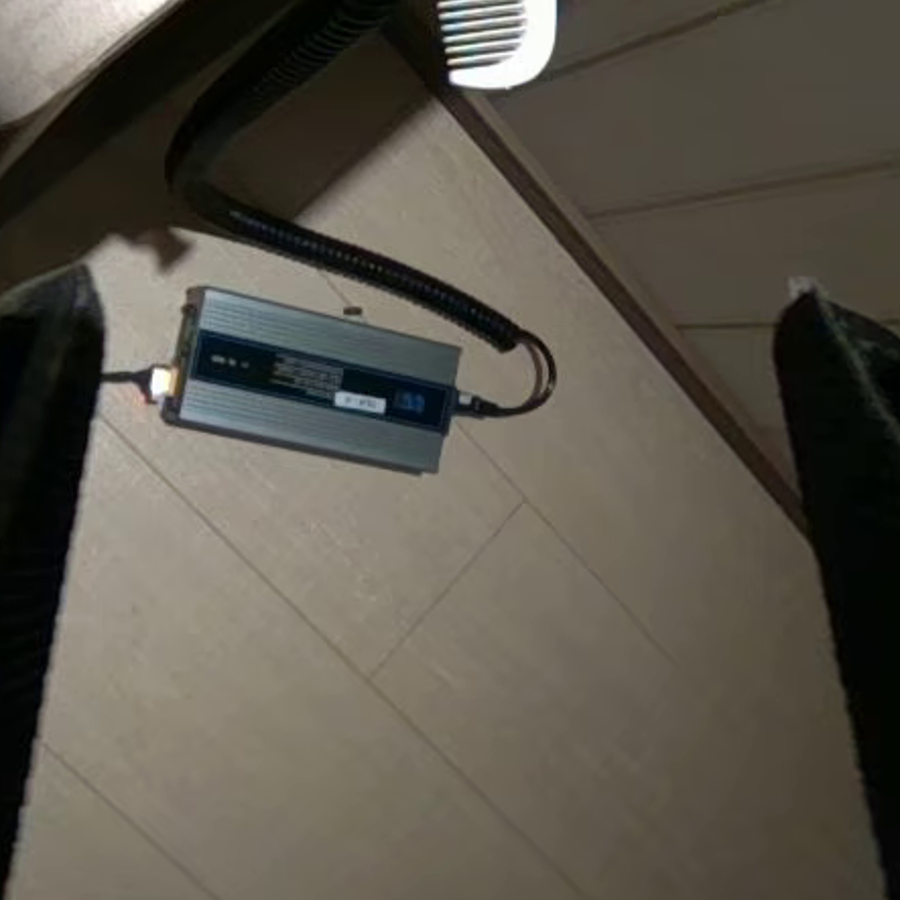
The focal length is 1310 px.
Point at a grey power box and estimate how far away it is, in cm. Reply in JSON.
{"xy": [303, 380], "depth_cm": 101.6}
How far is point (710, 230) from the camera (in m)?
0.893
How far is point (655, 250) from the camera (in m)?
0.974
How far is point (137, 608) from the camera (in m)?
0.999
